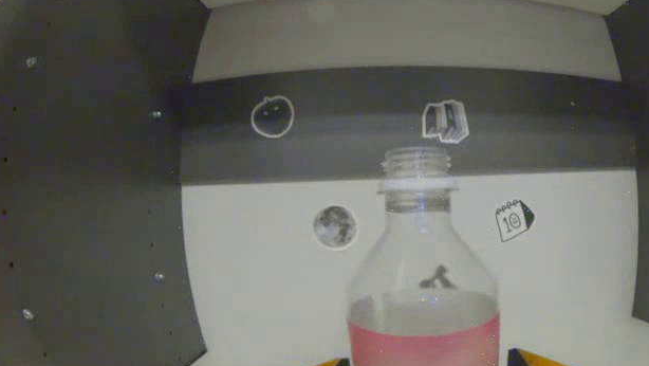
### Is the spot at pixel <169, 303> more than 70 centimeters from where the picture was taken? Write 1 for yes and 0 for no.
0

### What is the distance between the camera and the spot at pixel <582, 215>?
26.3 centimeters.

### Can you tell how far the spot at pixel <479, 91> is from the camera?
28.5 centimeters.

### Please determine how far apart the spot at pixel <299, 357> and the spot at pixel <487, 31> are.
42.2 centimeters.

### Between the spot at pixel <169, 303> and the spot at pixel <538, 181>, what's the distance?
37.5 centimeters.

### I'd like to know the distance between the spot at pixel <582, 215> and the spot at pixel <479, 91>.
17.9 centimeters.

### Please tell me the depth of the spot at pixel <487, 31> as seen from the camera.
28.9 centimeters.

### What depth does the camera see the spot at pixel <567, 183> at?
26.7 centimeters.

